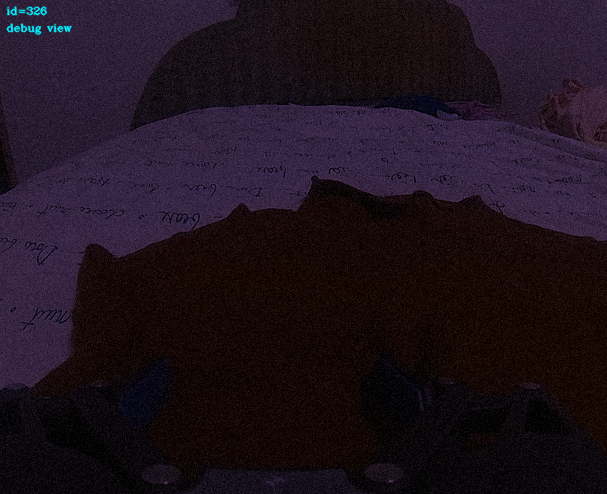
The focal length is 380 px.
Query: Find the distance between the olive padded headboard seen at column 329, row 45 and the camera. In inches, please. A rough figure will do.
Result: Approx. 52 in
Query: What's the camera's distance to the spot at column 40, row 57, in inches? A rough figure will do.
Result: Approx. 33 in
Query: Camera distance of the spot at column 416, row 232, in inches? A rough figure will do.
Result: Approx. 11 in
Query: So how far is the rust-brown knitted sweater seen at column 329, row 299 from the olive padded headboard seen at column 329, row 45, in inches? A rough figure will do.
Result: Approx. 55 in
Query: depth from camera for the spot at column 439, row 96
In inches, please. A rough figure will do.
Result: Approx. 69 in
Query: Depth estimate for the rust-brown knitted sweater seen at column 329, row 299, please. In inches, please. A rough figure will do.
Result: Approx. 8 in
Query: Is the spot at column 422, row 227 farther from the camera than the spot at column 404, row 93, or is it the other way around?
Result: The spot at column 404, row 93
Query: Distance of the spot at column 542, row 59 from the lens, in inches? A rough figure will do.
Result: Approx. 70 in
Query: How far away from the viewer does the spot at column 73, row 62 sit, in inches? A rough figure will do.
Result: Approx. 36 in
